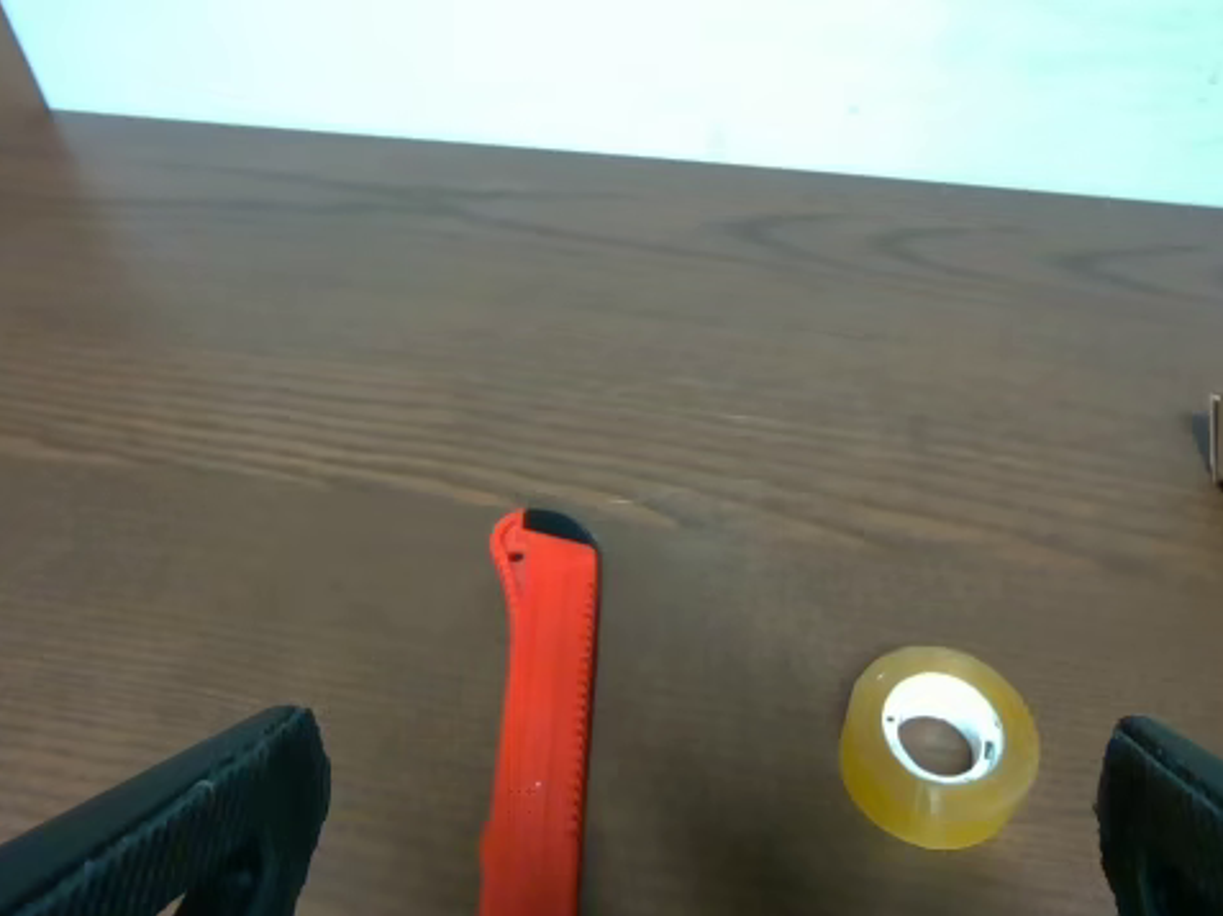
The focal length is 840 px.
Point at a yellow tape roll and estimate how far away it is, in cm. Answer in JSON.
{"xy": [942, 809], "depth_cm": 22.3}
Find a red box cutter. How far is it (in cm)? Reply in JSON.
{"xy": [542, 547], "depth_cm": 28.4}
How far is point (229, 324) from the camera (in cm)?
40.5
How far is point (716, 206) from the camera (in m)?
0.523
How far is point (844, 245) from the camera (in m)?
0.492
